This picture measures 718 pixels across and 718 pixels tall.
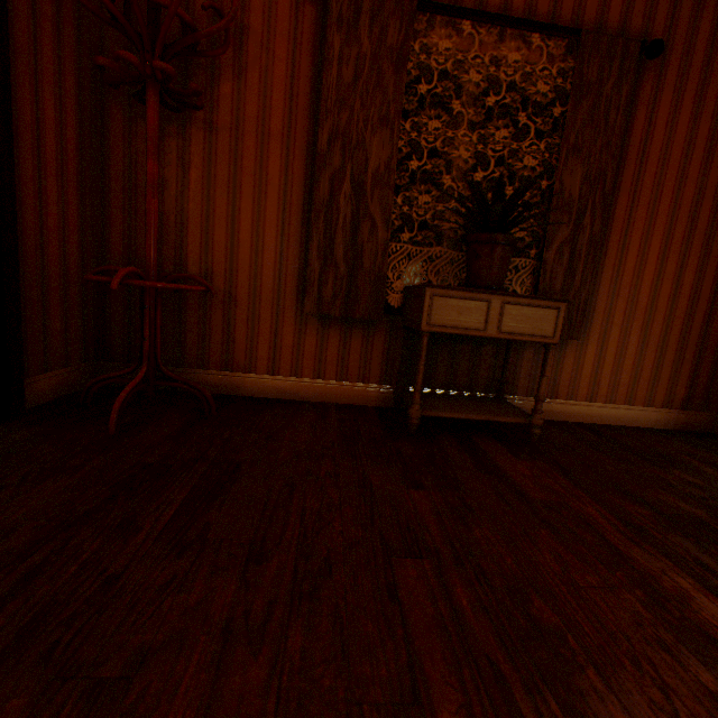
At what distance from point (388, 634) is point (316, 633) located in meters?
0.16

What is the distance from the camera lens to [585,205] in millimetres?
2395

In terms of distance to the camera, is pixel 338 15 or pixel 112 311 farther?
pixel 112 311

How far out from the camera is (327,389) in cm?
258

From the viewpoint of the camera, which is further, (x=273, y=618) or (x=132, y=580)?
(x=132, y=580)

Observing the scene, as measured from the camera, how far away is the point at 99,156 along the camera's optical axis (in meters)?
2.22

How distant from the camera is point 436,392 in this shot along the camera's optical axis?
265 cm

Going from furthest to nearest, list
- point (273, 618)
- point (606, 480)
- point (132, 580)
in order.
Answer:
point (606, 480) → point (132, 580) → point (273, 618)

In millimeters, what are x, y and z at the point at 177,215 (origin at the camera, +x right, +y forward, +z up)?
(-1169, 2316, 923)

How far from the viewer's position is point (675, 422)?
2.84m

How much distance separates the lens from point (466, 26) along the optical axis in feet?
7.43

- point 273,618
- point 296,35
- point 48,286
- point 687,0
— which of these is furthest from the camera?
point 687,0

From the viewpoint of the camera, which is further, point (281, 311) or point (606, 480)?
point (281, 311)

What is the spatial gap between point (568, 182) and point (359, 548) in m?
2.54

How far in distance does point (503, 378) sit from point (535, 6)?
2387 mm

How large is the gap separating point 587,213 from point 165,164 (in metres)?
2.76

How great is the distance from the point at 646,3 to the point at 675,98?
61cm

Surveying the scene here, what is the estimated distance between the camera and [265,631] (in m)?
0.80

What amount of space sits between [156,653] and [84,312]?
87.8 inches

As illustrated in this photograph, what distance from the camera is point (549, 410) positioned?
2.74m

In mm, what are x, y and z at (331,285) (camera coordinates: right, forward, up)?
(-180, 2348, 481)

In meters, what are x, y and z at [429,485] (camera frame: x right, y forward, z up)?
(0.30, 1.54, -0.54)

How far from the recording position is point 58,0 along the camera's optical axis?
1866mm
